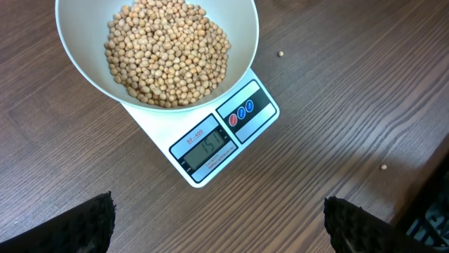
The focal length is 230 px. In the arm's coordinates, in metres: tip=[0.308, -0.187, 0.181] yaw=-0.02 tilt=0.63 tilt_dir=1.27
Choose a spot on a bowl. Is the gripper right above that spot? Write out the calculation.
Bowl: at (83, 15)
Going straight down, the gripper lands at: (193, 176)
Offset right in the image ~ -0.107 m
Offset up in the image ~ 0.145 m
Image right, in the arm's axes = (cos(yaw), sin(yaw)) = (cos(-0.02), sin(-0.02)) = (1.000, -0.020)
Image up, in the arm's axes = (-sin(yaw), cos(yaw)) = (0.020, 1.000)
Move = offset right * image right + offset up * image up = -0.107 * (1.000, -0.020) + 0.145 * (0.020, 1.000) = (-0.104, 0.147) m
Target = tip + move = (0.308, -0.187) + (-0.104, 0.147) = (0.204, -0.040) m
Length of the move = sqrt((-0.104)**2 + 0.147**2) = 0.180 m
Lined up (within 0.02 m)? 0.180 >= 0.02, so no
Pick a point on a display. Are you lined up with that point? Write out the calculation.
Display: at (212, 143)
Going straight down, the gripper lands at: (193, 176)
Offset right in the image ~ 0.022 m
Offset up in the image ~ 0.039 m
Image right, in the arm's axes = (cos(yaw), sin(yaw)) = (cos(-0.02), sin(-0.02)) = (1.000, -0.020)
Image up, in the arm's axes = (-sin(yaw), cos(yaw)) = (0.020, 1.000)
Move = offset right * image right + offset up * image up = 0.022 * (1.000, -0.020) + 0.039 * (0.020, 1.000) = (0.023, 0.039) m
Target = tip + move = (0.308, -0.187) + (0.023, 0.039) = (0.331, -0.148) m
Length of the move = sqrt(0.023**2 + 0.039**2) = 0.045 m
Lined up (within 0.02 m)? 0.045 >= 0.02, so no
